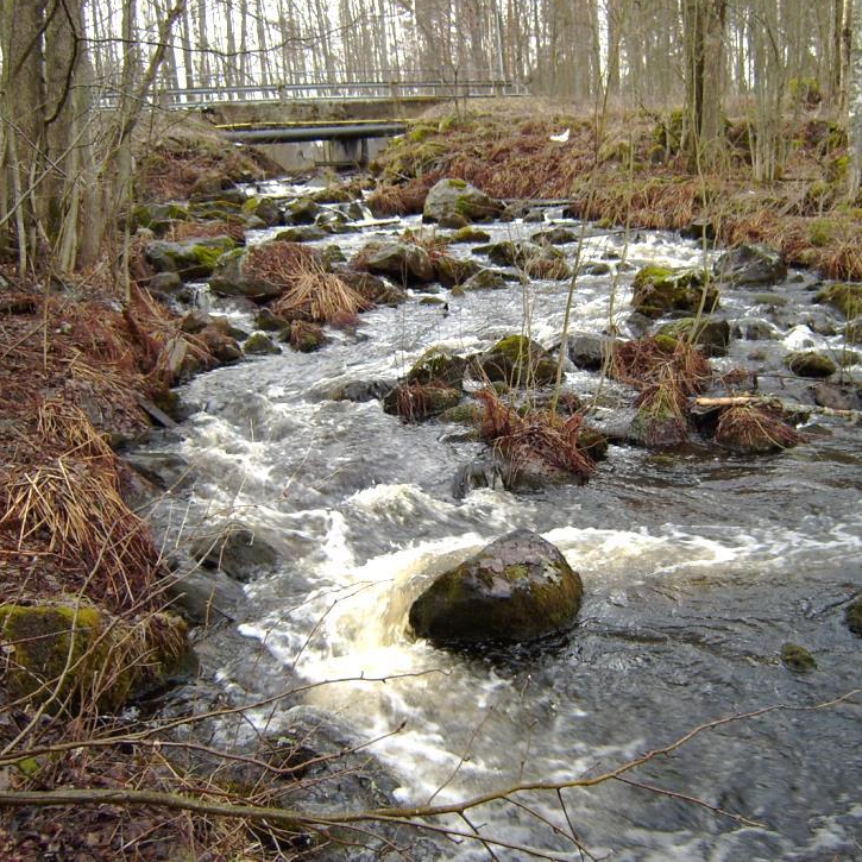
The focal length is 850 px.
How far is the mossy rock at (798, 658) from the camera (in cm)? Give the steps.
Edges: (781, 659), (815, 659)
True size: about 18.5 cm
Apparent size = 815 - 781 = 34 px
Depth = focal length * true size / apparent size = 850 * 18.5 / 34 = 462.5 cm
